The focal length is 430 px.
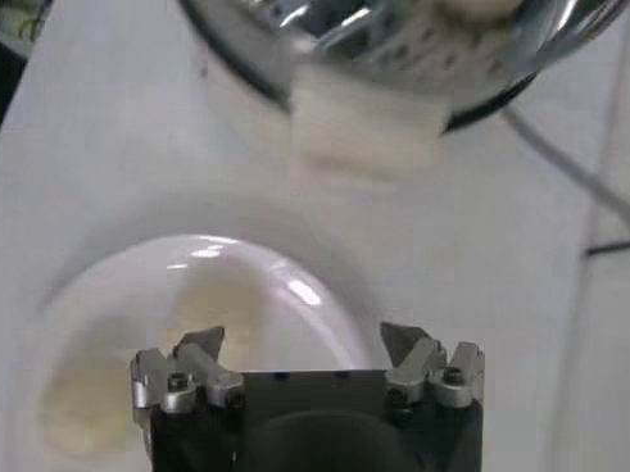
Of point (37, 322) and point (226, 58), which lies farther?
point (37, 322)

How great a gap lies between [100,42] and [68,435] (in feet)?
1.180

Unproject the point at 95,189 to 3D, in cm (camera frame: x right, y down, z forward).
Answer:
(-20.4, -4.3, 38.4)

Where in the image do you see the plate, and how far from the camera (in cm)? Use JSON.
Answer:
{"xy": [266, 275], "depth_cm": 38.4}

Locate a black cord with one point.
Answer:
(579, 181)

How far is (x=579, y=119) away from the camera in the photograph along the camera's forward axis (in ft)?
1.532

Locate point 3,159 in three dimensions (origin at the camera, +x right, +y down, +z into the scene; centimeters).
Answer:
(-28.6, -7.0, 37.4)

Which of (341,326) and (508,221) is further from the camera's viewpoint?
(508,221)

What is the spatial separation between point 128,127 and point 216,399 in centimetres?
33.2

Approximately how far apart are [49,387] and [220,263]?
0.175 meters

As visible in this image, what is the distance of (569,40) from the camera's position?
23.5cm

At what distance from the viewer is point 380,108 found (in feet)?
0.741

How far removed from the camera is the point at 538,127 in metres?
0.459

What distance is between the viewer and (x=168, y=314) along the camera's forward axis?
0.372 metres

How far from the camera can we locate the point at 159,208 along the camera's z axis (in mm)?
391

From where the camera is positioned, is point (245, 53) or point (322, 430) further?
point (245, 53)

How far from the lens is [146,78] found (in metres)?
0.405

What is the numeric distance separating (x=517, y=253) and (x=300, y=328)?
0.232 metres

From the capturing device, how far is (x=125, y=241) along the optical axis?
1.252ft
